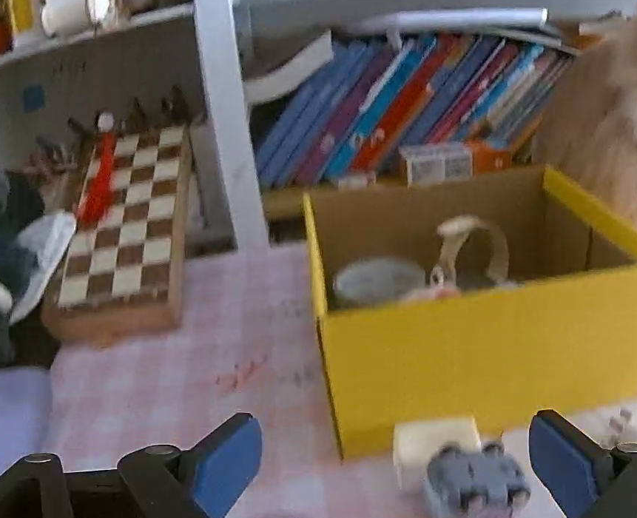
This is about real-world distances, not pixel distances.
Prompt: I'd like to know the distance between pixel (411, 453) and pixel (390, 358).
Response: 6.2 cm

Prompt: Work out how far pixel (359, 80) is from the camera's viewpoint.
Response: 70.0 cm

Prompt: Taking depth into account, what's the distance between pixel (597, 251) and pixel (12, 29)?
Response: 72.3 cm

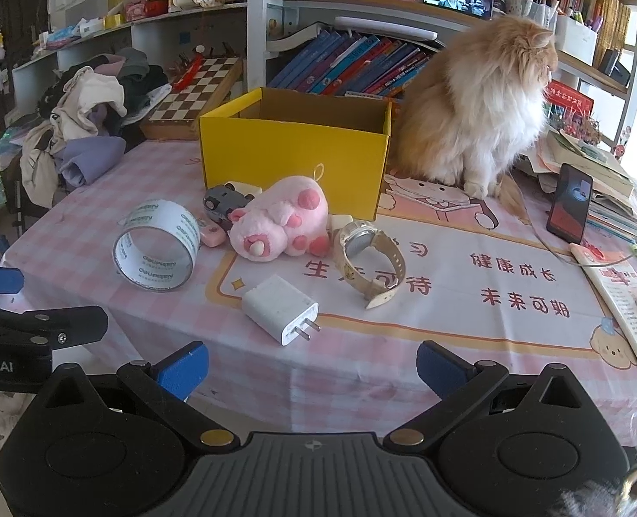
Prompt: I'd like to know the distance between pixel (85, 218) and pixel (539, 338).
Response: 61.2 cm

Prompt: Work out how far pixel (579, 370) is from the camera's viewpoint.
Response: 24.6 cm

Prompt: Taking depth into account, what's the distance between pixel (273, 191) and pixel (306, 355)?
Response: 16.9 cm

